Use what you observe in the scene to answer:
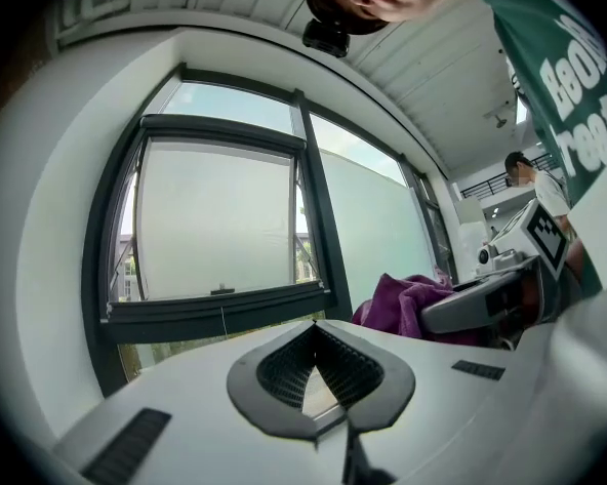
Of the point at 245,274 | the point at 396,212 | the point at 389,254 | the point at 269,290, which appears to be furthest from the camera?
the point at 396,212

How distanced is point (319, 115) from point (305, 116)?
1.105ft

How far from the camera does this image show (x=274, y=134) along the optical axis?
0.703 metres

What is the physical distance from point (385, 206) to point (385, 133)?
102.2 cm

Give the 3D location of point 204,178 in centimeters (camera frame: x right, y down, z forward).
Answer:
(-47.0, -30.1, 64.6)

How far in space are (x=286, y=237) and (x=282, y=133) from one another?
560 mm

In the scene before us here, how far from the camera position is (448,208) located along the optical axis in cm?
195.7

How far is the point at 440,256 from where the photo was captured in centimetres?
149.3

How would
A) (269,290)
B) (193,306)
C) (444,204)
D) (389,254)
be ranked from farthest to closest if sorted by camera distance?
(444,204) > (389,254) > (269,290) > (193,306)

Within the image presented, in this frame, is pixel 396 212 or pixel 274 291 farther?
pixel 396 212

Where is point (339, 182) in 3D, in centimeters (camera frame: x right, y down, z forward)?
(23.7, -40.2, 97.3)

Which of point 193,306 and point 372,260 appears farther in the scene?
point 372,260

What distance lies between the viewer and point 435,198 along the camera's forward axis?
2.113 meters

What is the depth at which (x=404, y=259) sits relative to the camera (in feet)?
3.897

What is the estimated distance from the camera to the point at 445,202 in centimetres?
198.2

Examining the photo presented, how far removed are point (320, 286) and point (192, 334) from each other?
493mm

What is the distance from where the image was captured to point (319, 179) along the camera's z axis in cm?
75.7

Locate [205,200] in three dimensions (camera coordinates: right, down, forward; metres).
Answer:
(-0.450, -0.193, 0.643)

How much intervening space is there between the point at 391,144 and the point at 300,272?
6.551ft

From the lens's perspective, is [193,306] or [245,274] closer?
[193,306]

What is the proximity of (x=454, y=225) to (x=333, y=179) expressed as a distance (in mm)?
2471

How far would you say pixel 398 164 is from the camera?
68.42 inches

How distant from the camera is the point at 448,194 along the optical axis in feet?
6.296
